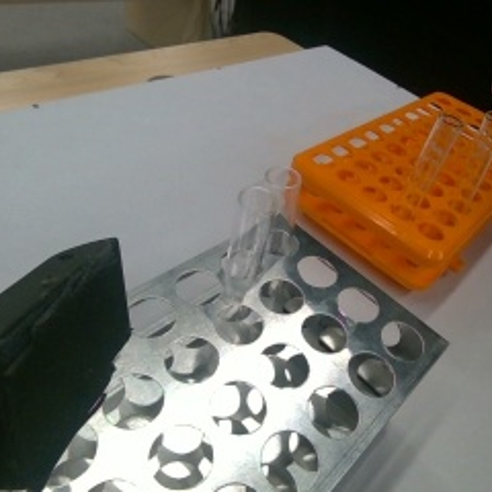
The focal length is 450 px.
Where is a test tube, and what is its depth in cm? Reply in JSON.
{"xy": [257, 199], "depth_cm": 16.4}
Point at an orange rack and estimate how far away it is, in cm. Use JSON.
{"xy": [355, 169], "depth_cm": 31.5}
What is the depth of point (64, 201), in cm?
29.5
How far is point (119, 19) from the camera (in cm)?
207.5
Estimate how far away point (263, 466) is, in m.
0.134
